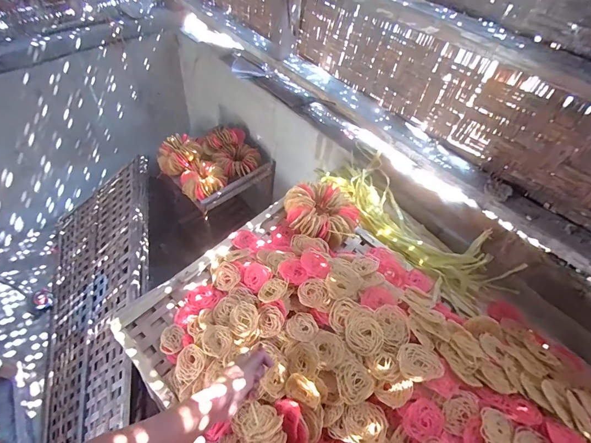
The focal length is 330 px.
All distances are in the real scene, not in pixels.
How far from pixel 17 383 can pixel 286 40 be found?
1.68 meters

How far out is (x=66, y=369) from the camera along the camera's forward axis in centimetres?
120.6

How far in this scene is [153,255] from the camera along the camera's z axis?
67.02 inches

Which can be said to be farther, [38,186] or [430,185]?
[38,186]

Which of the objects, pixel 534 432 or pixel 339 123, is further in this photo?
pixel 339 123

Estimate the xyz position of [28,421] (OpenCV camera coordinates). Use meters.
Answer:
(-1.072, 0.803, 1.226)

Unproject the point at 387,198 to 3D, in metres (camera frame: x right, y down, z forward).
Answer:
(0.257, -0.065, 0.976)

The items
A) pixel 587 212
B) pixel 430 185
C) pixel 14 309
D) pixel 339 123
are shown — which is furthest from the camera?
pixel 14 309

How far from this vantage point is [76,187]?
1.75 meters

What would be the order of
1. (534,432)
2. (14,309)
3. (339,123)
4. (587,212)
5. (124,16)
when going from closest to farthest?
(534,432) → (587,212) → (339,123) → (124,16) → (14,309)

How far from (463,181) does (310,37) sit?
2.243 ft

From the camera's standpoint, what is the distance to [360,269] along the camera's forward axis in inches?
29.60

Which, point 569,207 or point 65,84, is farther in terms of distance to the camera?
point 65,84

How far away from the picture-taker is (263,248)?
833 millimetres

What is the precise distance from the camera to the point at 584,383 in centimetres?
73.0

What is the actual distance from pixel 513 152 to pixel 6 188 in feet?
6.86

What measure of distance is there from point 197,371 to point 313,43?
105.8 cm

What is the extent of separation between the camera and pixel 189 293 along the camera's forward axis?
0.75 meters

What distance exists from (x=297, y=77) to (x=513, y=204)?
2.383ft

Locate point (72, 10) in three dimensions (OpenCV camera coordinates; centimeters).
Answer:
(-89.1, -84.4, 124.0)

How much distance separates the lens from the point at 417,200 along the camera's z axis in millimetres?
988

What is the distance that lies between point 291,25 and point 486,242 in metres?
0.88

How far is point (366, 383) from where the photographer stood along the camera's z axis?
567 millimetres
